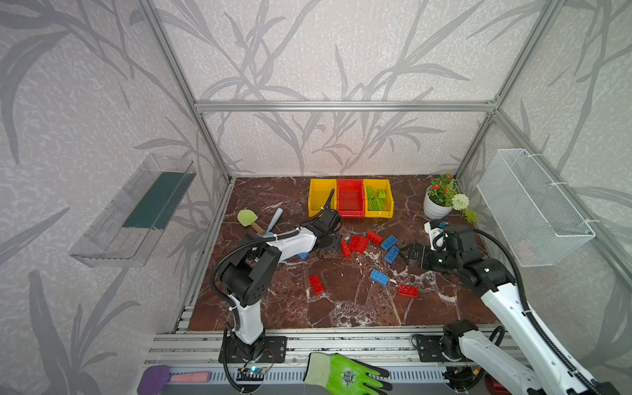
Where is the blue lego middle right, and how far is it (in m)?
(391, 256), 0.934 m
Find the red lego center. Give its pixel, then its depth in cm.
(358, 244), 96.8 cm
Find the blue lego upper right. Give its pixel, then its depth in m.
(386, 244), 0.966 m
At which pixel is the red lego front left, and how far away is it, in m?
(315, 281), 0.873 m
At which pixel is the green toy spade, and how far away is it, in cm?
(246, 217), 107.2 cm
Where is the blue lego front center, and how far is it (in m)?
(379, 277), 0.886 m
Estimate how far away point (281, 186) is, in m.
1.202
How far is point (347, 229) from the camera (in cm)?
103.3
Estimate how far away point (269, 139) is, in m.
1.100
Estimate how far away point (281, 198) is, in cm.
115.0
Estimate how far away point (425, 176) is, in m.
1.253
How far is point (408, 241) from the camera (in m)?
0.993
